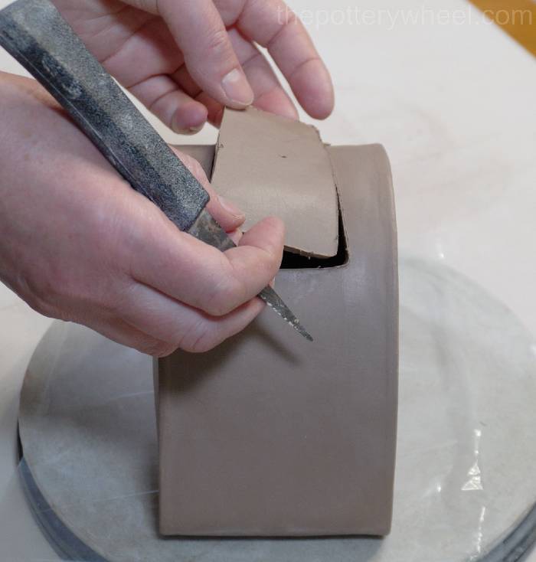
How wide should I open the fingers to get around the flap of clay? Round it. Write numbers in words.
four centimetres
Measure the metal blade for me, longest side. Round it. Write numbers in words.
six centimetres
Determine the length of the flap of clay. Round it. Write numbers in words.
seven centimetres
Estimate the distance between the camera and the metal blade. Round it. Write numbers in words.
forty-five centimetres
